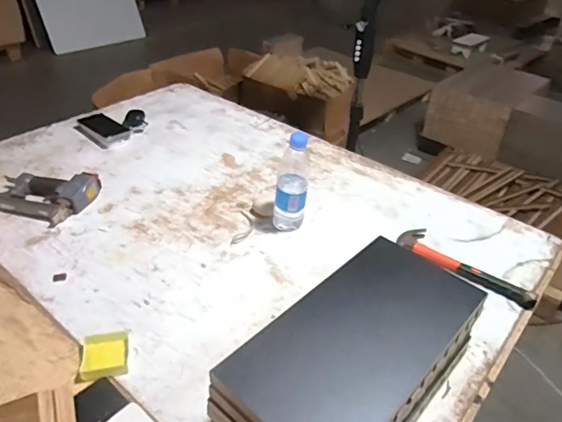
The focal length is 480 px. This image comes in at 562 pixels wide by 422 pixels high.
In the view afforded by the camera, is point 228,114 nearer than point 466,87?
Yes

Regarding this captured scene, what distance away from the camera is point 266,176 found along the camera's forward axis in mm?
1123

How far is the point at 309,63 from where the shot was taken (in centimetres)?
218.5

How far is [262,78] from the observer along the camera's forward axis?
2.218 metres

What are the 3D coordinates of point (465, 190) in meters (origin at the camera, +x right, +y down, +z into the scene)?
(0.861, -0.097, 2.224)

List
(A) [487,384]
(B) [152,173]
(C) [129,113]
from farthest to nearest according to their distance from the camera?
(C) [129,113] → (B) [152,173] → (A) [487,384]

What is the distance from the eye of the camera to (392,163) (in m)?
2.765

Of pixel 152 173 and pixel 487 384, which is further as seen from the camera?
pixel 152 173

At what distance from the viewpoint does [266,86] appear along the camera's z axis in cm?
220.4

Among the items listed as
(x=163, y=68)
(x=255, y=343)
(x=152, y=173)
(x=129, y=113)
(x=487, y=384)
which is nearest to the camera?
(x=255, y=343)

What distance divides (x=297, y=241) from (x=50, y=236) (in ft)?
1.575

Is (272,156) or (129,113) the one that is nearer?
(272,156)

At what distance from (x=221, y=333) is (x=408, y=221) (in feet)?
1.508

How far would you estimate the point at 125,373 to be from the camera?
687 mm

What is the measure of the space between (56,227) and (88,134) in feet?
1.309

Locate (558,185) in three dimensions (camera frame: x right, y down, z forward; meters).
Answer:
(1.308, -0.123, 2.246)

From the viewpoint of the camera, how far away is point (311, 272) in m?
0.868

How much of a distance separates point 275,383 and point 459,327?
251 mm

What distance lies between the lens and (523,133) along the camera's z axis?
230.5 centimetres

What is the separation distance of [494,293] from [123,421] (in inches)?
24.89

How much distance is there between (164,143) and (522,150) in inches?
72.38

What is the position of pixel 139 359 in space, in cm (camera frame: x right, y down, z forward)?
(-21.1, 22.1, 70.7)

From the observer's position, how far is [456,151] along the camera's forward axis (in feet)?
7.994
